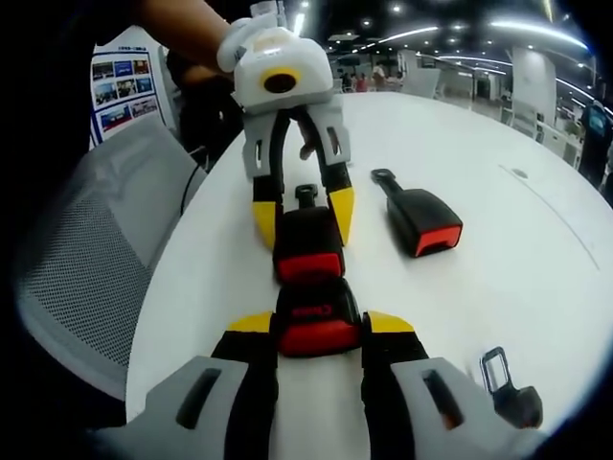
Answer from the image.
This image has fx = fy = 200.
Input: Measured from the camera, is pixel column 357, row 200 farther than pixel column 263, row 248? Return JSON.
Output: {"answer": true}
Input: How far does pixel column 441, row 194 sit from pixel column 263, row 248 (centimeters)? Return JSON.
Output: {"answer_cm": 21.7}
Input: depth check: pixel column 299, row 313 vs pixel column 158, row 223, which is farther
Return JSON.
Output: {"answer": "pixel column 158, row 223"}
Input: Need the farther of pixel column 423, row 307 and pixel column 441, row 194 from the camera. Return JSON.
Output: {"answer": "pixel column 441, row 194"}
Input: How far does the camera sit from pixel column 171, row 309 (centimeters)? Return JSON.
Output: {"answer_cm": 14.8}
